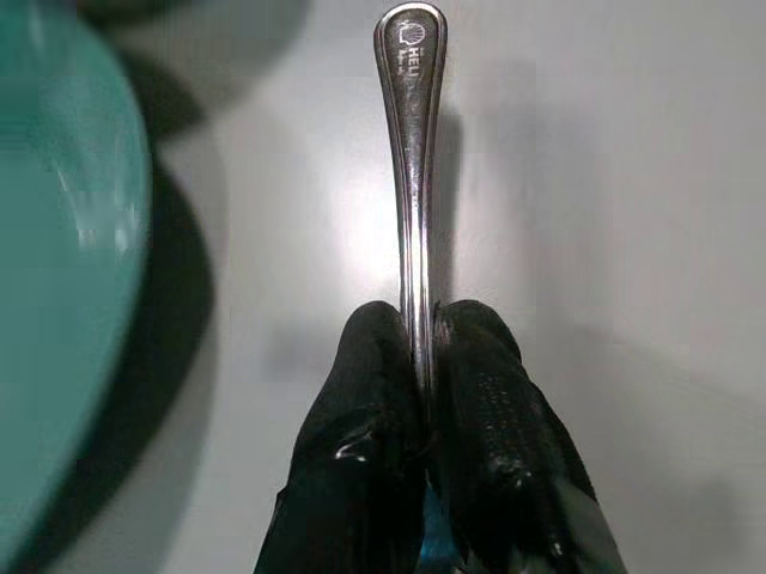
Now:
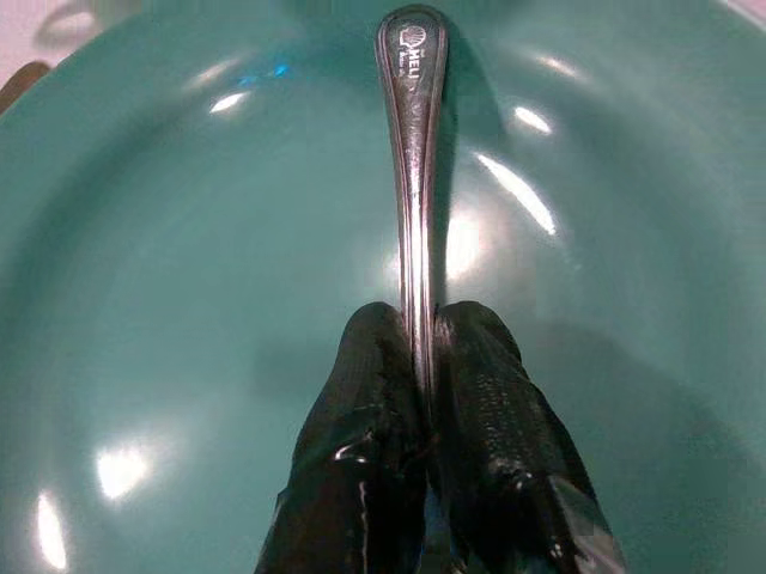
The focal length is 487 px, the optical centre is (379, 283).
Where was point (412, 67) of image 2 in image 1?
moved
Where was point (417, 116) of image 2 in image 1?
moved
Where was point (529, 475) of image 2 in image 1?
on the gripper
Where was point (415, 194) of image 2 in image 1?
moved
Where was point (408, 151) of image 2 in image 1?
moved
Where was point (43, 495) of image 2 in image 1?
out of view
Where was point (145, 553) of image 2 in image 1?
out of view
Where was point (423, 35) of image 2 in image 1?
moved
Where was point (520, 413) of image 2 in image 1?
on the gripper
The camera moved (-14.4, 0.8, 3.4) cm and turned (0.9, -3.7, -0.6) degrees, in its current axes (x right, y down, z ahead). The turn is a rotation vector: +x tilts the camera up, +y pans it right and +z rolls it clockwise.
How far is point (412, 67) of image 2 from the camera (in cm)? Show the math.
Same point in image 1: it moved, so can't triangulate
Depth ≈ 11.5 cm
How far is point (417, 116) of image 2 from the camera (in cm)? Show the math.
Same point in image 1: it moved, so can't triangulate
Depth ≈ 11.2 cm
